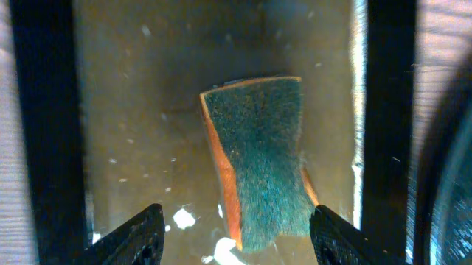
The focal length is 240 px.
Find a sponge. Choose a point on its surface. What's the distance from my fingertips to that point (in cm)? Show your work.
Where the fingertips would meet: at (235, 217), depth ≈ 9.5 cm
Sponge: at (251, 109), depth ≈ 11.9 cm
Ahead = object depth − fingertip depth = 11.9 − 9.5 = 2.4 cm
Right of the fingertips ≈ 0.8 cm
Down from the fingertips ≈ -4.6 cm
Straight-line distance = √(ahead² + right² + down²) = √(2.4² + 0.8² + (-4.6)²) = 5.2 cm
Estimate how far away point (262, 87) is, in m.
0.119
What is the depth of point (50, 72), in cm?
11.8
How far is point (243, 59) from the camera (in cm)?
14.5
